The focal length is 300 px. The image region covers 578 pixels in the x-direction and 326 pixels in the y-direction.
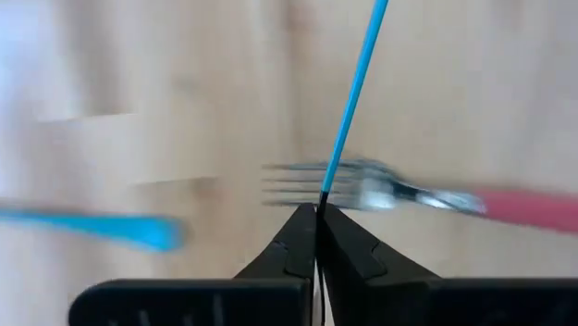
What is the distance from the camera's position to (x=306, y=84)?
150 mm

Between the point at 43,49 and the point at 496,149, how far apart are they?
240 mm

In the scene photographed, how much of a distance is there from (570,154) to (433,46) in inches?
3.35

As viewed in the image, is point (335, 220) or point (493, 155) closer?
point (335, 220)

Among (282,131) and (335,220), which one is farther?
(282,131)

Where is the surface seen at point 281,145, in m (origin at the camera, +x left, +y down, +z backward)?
(0.004, -0.009, -0.157)

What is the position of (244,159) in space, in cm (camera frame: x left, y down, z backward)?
(2.4, -0.2, -16.0)

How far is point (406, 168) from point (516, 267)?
0.263ft

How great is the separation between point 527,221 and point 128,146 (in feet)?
0.70

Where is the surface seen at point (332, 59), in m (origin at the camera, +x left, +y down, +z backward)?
(-0.021, -0.050, -0.147)

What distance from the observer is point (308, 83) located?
15.0 centimetres

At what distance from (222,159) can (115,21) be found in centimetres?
8.9

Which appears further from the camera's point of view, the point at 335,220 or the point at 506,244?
the point at 506,244

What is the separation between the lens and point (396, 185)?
154mm

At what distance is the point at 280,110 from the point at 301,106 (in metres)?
0.01

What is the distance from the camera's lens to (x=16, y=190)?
177 millimetres

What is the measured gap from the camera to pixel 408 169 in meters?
0.15

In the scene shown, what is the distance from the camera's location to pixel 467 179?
0.15 meters

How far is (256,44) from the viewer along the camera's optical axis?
149 mm

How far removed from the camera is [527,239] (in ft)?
0.50

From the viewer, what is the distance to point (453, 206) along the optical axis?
0.501 ft
